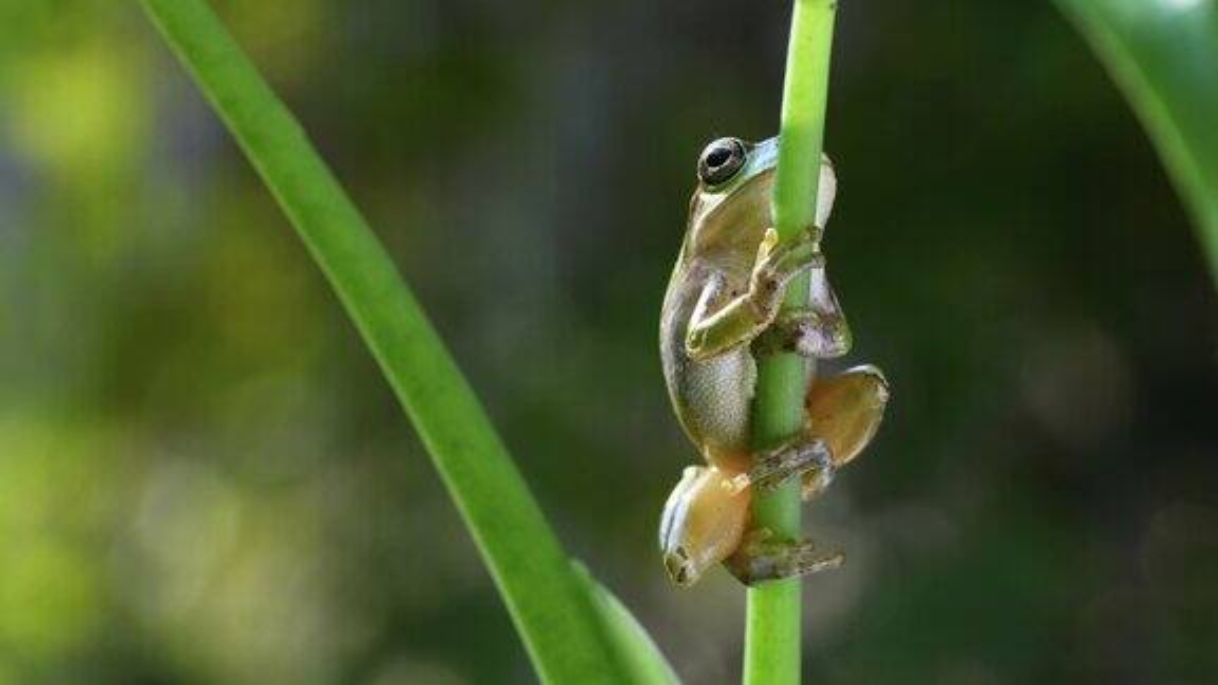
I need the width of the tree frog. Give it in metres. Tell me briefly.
The breadth of the tree frog is about 0.020 meters.
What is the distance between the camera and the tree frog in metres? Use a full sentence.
The camera's distance to the tree frog comes out to 0.274 meters.
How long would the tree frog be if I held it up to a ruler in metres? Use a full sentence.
The physical length of the tree frog comes to roughly 0.040 meters.
